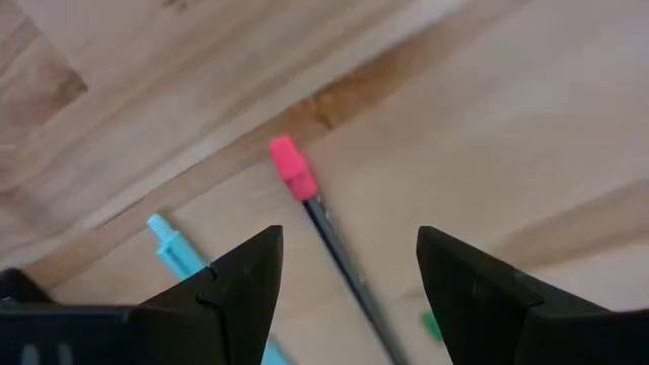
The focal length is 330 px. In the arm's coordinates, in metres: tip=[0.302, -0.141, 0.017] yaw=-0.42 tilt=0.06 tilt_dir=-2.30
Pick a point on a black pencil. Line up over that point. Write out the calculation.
Black pencil: at (330, 238)
Spot straight below the gripper: (352, 198)
Error right in the picture ~ -0.009 m
Error up in the picture ~ -0.018 m
Picture right, in the arm's axes = (cos(yaw), sin(yaw)) = (cos(-0.42), sin(-0.42)) = (0.913, -0.408)
Picture up, in the arm's axes = (-sin(yaw), cos(yaw)) = (0.408, 0.913)
Move = error right * picture right + error up * picture up = -0.009 * (0.913, -0.408) + (-0.018) * (0.408, 0.913) = (-0.016, -0.013) m
Goal = tip + move = (0.302, -0.141) + (-0.016, -0.013) = (0.286, -0.154) m
Distance to move = sqrt((-0.016)**2 + (-0.013)**2) = 0.021 m
Lined up before the move (within 0.02 m)? 0.021 >= 0.02, so no
